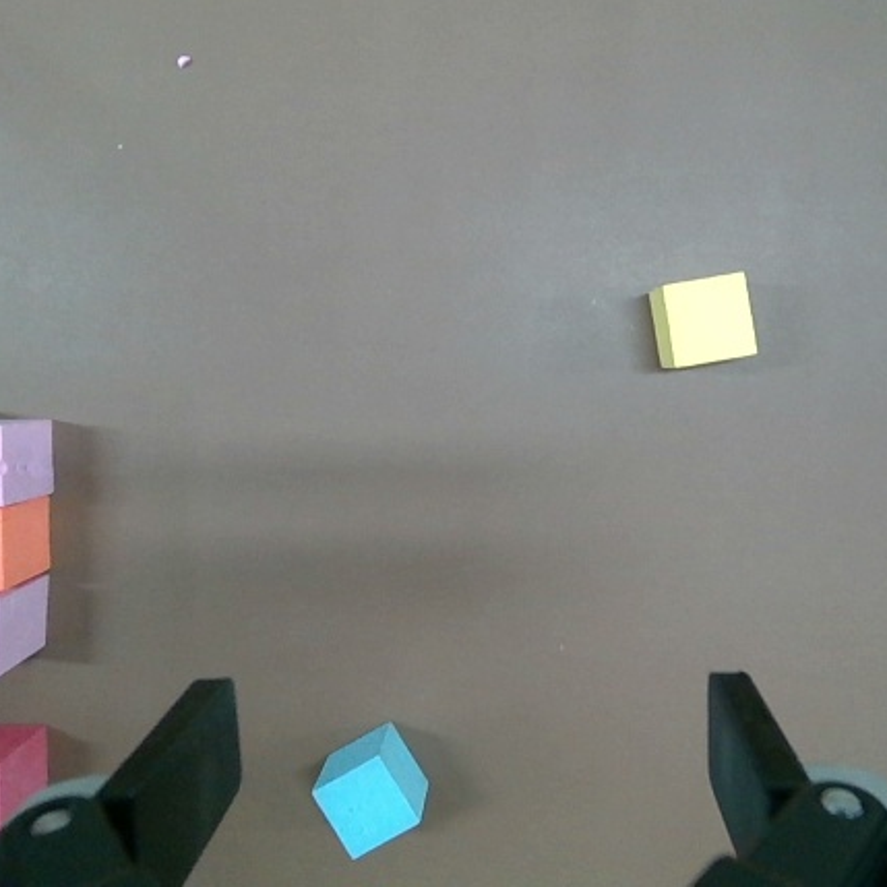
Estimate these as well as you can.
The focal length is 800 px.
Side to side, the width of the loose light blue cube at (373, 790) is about 78 mm.
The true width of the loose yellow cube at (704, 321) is 68 mm.
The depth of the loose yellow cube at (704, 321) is 555 mm.
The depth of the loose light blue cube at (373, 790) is 587 mm.
